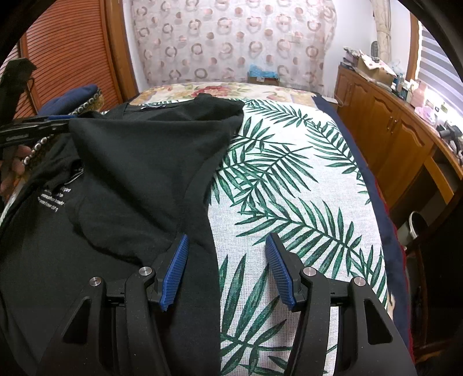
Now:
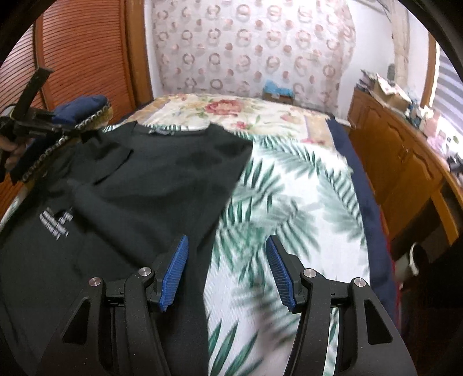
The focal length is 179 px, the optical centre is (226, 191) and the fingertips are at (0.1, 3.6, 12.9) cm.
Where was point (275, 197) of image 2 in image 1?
[267, 143]
